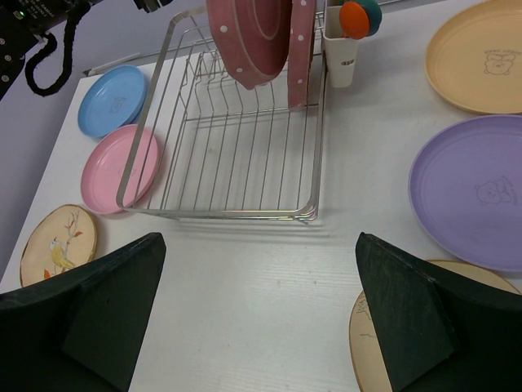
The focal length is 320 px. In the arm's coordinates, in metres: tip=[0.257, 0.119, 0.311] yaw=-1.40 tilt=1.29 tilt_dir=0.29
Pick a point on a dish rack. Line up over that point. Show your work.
Dish rack: pixel (240, 155)
Where the gripper would land: (352, 299)
Offset right in the image ≈ -0.166 m
Offset up in the image ≈ 0.246 m
Image right, in the arm's axes = (cos(yaw), sin(yaw)) = (cos(-1.40), sin(-1.40)) = (0.170, -0.985)
Image up, in the arm's axes = (-sin(yaw), cos(yaw)) = (0.985, 0.170)
Move = offset right × image right + offset up × image up = -0.166 × (0.170, -0.985) + 0.246 × (0.985, 0.170) = (0.214, 0.205) m
Target = tip + move = (0.257, 0.119) + (0.214, 0.205) = (0.471, 0.324) m
Length of the move = √(0.214² + 0.205²) = 0.296 m
Lined up already (within 0.02 m)? 0.296 ≥ 0.02, so no
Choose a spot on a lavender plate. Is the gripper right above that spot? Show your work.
Lavender plate: pixel (466, 171)
Where the gripper would land: (352, 299)
Offset right in the image ≈ 0.161 m
Offset up in the image ≈ 0.151 m
Image right, in the arm's axes = (cos(yaw), sin(yaw)) = (cos(-1.40), sin(-1.40)) = (0.170, -0.985)
Image up, in the arm's axes = (-sin(yaw), cos(yaw)) = (0.985, 0.170)
Move = offset right × image right + offset up × image up = 0.161 × (0.170, -0.985) + 0.151 × (0.985, 0.170) = (0.176, -0.133) m
Target = tip + move = (0.257, 0.119) + (0.176, -0.133) = (0.433, -0.014) m
Length of the move = √(0.176² + (-0.133)²) = 0.221 m
Lined up (within 0.02 m)? 0.221 ≥ 0.02, so no
